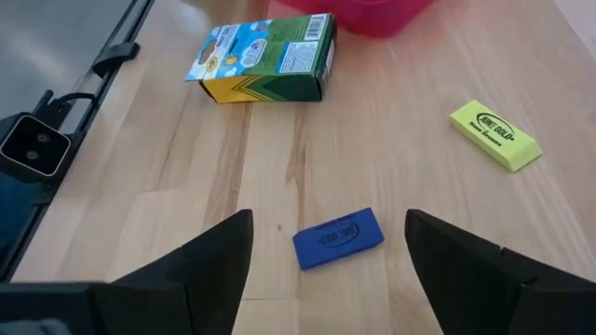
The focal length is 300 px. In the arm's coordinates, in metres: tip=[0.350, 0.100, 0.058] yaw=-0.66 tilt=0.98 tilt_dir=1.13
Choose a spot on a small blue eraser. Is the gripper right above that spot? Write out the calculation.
Small blue eraser: pixel (337, 236)
Where the gripper would land: (356, 267)
Gap right in the image: about -0.007 m
Gap up in the image: about 0.016 m
Image right, in the arm's axes = (cos(yaw), sin(yaw)) = (cos(-0.66), sin(-0.66)) = (0.790, -0.613)
Image up, in the arm's axes = (-sin(yaw), cos(yaw)) = (0.613, 0.790)
Move = gap right * image right + gap up * image up = -0.007 * (0.790, -0.613) + 0.016 * (0.613, 0.790) = (0.004, 0.017) m
Target = tip + move = (0.350, 0.100) + (0.004, 0.017) = (0.354, 0.117) m
Distance to move = sqrt(0.004^2 + 0.017^2) = 0.017 m
Lined up (within 0.02 m)? 0.017 < 0.02, so yes
